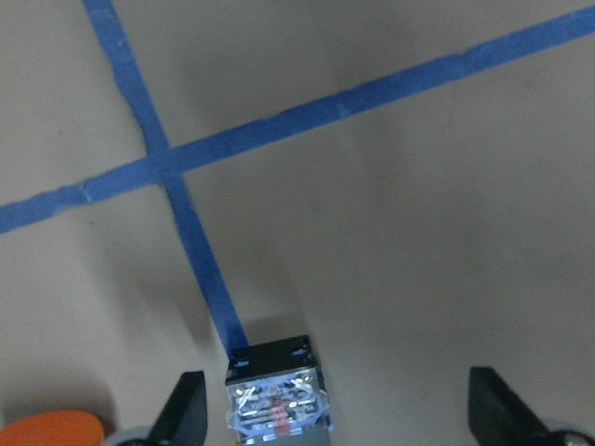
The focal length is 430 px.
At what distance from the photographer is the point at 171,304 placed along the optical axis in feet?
0.566

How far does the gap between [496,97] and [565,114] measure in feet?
0.098

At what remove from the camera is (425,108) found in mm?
167

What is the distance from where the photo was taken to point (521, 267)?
18.0cm

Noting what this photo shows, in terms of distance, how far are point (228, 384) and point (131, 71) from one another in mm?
118

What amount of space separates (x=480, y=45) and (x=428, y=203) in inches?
2.50

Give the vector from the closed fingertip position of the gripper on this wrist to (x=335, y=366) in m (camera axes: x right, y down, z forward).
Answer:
(0.002, 0.002, 0.022)

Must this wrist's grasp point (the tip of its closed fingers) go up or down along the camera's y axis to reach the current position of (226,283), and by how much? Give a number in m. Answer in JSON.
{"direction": "up", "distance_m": 0.034}

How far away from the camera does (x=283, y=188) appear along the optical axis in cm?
16.8

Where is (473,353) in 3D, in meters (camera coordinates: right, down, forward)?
(0.075, 0.055, 0.185)

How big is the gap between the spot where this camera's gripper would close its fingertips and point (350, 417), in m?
0.038

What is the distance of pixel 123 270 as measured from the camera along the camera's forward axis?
0.555 ft

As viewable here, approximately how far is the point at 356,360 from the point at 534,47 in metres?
0.143

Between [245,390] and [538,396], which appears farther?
[538,396]

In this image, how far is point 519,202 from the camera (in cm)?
17.5

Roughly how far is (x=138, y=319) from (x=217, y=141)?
3.05 inches

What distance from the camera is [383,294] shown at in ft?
0.583

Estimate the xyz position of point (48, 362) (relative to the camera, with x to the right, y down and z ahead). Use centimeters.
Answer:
(-10.1, 5.6, 17.3)

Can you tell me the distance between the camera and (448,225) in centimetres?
17.5

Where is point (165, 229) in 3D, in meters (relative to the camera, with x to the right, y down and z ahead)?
(-0.052, 0.002, 0.167)

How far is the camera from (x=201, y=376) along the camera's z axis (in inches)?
5.55

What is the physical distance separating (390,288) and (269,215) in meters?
0.059

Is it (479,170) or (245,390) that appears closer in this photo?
(245,390)

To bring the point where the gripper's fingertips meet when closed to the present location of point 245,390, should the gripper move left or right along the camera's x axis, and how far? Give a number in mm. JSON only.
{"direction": "left", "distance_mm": 31}

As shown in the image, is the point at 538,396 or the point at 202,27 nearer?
the point at 202,27
